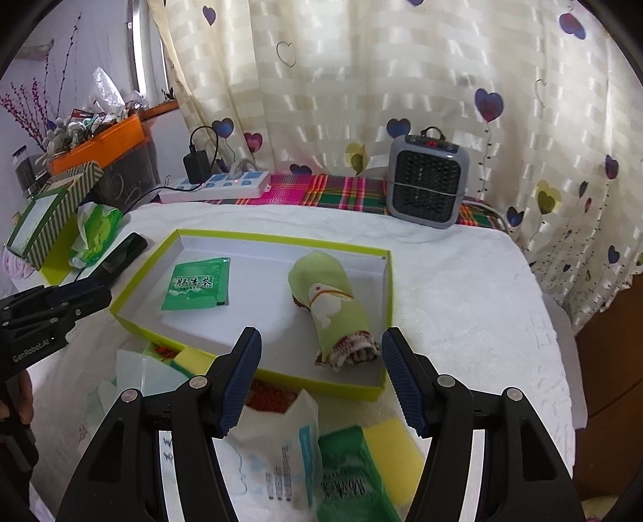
what is distance of the point at <351, 150> to the camera
Give it in mm. Digits only. -> 457
Has the point at <260, 252> got more than 200 millimeters of space between it and the camera? -> Yes.
The point at <512, 337> — depth (mm)? Digits only. -> 205
Which one's nearer, the point at <385, 315> or the point at <165, 216>? -> point at <385, 315>
Is the point at <340, 297> farther from the camera than the point at <273, 150>, or is it the other way around? -> point at <273, 150>
Distance between the point at <260, 252> and the point at <340, 297> please
Give it in mm. Digits only. -> 138
